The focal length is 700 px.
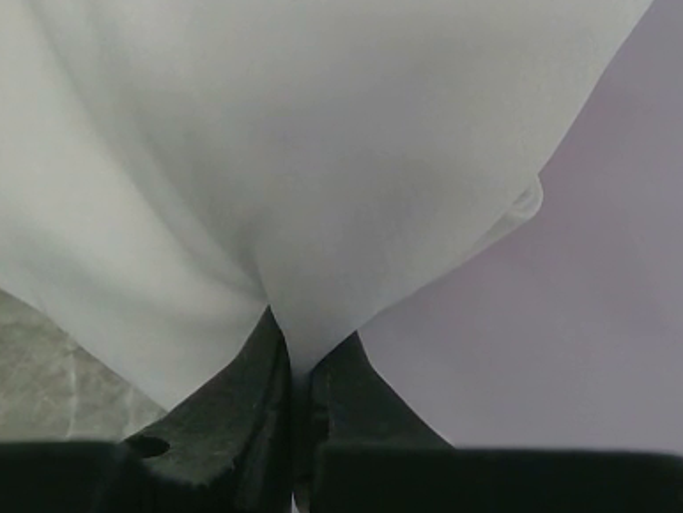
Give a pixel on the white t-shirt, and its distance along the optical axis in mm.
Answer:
[232, 71], 180 mm

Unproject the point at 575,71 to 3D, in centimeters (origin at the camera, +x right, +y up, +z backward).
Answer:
(6.6, 5.2, -19.3)

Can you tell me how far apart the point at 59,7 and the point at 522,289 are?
0.295m

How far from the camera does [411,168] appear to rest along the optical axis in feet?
0.584

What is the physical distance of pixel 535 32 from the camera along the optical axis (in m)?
0.193

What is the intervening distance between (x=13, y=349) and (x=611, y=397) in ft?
1.020

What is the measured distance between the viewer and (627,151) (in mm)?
366

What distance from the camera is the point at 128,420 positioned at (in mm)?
421

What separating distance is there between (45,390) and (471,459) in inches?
15.63

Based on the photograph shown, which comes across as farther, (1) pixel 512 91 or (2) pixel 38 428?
(2) pixel 38 428

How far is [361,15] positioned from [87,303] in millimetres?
114

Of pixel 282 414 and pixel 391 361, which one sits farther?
pixel 391 361

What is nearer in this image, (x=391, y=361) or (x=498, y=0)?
(x=498, y=0)

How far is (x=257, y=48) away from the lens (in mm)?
183

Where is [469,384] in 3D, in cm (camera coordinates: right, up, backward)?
(7.7, -7.7, -42.3)

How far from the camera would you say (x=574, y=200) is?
1.270ft

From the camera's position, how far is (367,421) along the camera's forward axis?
83 mm

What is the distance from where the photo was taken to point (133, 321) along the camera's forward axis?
0.639 ft
